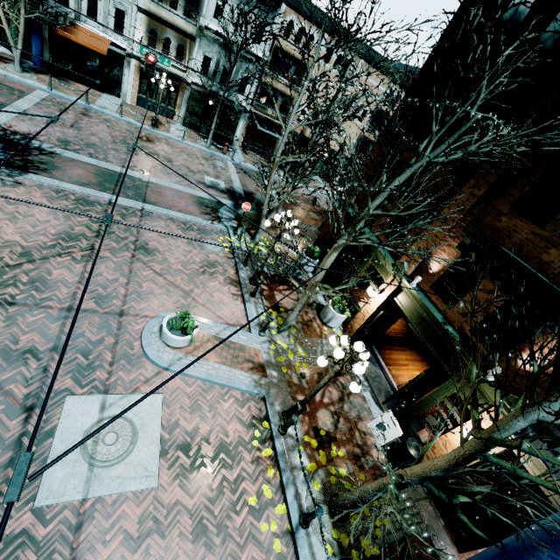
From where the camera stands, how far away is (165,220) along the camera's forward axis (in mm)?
13156

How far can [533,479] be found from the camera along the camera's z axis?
3.99 m

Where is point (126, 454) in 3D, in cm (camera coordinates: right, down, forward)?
(-333, 379, 608)

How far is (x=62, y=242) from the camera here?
958 cm

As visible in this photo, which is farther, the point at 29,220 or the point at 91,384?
the point at 29,220

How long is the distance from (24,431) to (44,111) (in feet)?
59.6

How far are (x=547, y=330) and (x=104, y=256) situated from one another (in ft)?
42.8

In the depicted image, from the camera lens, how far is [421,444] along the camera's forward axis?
29.1 feet

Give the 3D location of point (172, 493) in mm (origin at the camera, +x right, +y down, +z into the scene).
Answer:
(-2279, 4530, 5953)

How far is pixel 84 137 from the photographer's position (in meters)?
15.6

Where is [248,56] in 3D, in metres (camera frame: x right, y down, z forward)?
(-2.56, -17.94, 22.47)

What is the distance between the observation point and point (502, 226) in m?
7.69

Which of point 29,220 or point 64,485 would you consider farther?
point 29,220

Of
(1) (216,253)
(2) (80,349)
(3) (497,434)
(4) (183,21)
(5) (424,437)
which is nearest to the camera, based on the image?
(3) (497,434)

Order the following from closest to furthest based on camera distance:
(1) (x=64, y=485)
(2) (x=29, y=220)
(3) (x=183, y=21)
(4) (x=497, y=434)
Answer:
(4) (x=497, y=434) → (1) (x=64, y=485) → (2) (x=29, y=220) → (3) (x=183, y=21)

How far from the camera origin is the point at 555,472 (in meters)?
4.50

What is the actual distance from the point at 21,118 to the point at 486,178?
2078 cm

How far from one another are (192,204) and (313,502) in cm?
1407

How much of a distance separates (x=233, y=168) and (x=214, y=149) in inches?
115

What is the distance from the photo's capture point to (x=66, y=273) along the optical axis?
876 cm

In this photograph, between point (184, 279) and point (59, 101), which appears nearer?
point (184, 279)

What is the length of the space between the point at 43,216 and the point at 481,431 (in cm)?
1384

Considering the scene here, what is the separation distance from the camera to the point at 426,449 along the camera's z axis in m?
5.99
